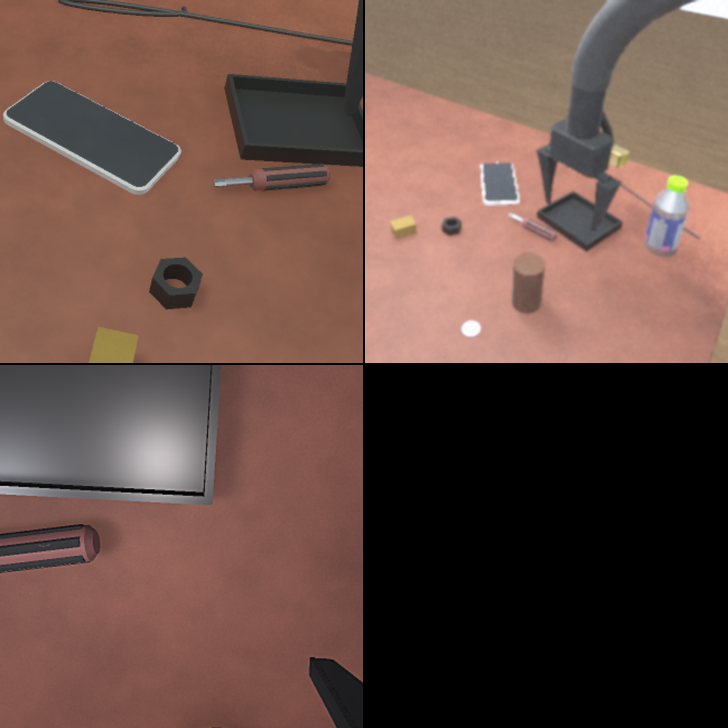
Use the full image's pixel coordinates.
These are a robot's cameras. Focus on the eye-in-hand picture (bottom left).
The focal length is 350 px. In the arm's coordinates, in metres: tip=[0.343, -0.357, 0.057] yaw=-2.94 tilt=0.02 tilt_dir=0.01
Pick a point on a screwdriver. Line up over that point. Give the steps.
Screwdriver: at (12, 551)
Going straight down, the gripper lands at: (170, 561)
Offset right in the image ~ -0.072 m
Offset up in the image ~ 0.012 m
Image right, in the arm's axes = (cos(yaw), sin(yaw)) = (cos(-2.94), sin(-2.94)) = (-0.980, -0.200)
Image up, in the arm's axes = (-sin(yaw), cos(yaw)) = (0.200, -0.980)
Move = offset right * image right + offset up * image up = -0.072 * (-0.980, -0.200) + 0.012 * (0.200, -0.980) = (0.073, 0.003) m
Goal = tip + move = (0.343, -0.357) + (0.073, 0.003) = (0.416, -0.354) m
Distance to move = sqrt(0.073**2 + 0.003**2) = 0.073 m
Lined up already (within 0.02 m)? 0.073 >= 0.02, so no
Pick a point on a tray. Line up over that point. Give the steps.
Tray: at (73, 373)
Going straight down, the gripper lands at: (170, 561)
Offset right in the image ~ -0.044 m
Offset up in the image ~ 0.095 m
Image right, in the arm's axes = (cos(yaw), sin(yaw)) = (cos(-2.94), sin(-2.94)) = (-0.980, -0.200)
Image up, in the arm's axes = (-sin(yaw), cos(yaw)) = (0.200, -0.980)
Move = offset right * image right + offset up * image up = -0.044 * (-0.980, -0.200) + 0.095 * (0.200, -0.980) = (0.062, -0.084) m
Goal = tip + move = (0.343, -0.357) + (0.062, -0.084) = (0.405, -0.441) m
Distance to move = sqrt(0.062**2 + (-0.084)**2) = 0.104 m
Lined up already (within 0.02 m)? 0.104 >= 0.02, so no
